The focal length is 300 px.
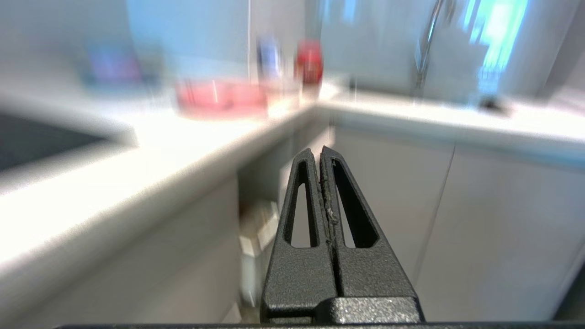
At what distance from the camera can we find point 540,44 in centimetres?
104.0

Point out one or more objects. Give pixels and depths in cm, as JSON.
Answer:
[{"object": "plate", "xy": [219, 98], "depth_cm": 60.1}]

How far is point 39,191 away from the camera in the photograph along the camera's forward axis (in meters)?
0.28

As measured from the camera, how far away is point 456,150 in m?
0.71

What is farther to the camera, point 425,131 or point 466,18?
point 466,18

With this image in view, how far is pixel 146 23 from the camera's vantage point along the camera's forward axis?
881 mm

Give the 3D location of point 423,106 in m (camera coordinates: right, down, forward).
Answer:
(0.334, -0.157, 0.752)

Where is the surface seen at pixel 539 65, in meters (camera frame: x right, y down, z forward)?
(0.892, -0.373, 1.062)

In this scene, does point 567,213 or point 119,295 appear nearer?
point 119,295

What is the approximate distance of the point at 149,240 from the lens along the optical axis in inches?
14.37

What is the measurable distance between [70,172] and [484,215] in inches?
33.54

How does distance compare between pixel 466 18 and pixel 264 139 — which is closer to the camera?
pixel 264 139

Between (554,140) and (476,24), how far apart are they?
2.254 ft

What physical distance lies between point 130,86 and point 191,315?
0.54m

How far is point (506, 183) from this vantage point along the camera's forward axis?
69.9 centimetres

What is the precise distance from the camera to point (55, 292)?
0.848 feet

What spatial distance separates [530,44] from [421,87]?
1.250 ft

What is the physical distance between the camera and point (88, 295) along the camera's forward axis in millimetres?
297
